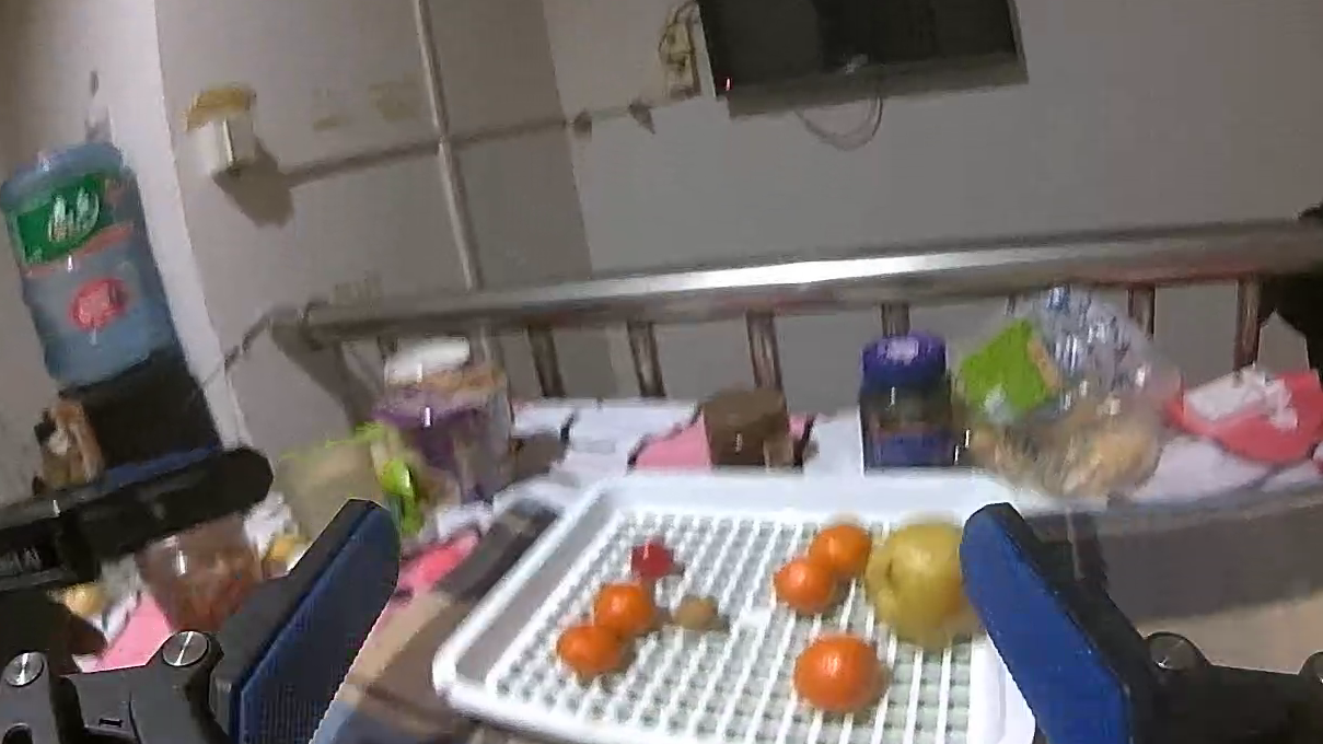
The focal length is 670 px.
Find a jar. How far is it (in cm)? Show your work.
Position in the image: (907, 393)
Edges: (903, 336), (909, 468)
Size in the image = sqrt((909 - 903)^2 + (468 - 336)^2) = 132 px
Actual size ≈ 9.6 cm
Depth = focal length * actual size / size in the image = 670 * 9.6 / 132 = 48.7 cm
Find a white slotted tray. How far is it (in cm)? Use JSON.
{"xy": [712, 704], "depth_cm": 31.3}
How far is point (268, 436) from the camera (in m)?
0.99
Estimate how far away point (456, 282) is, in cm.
147.4
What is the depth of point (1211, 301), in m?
1.31
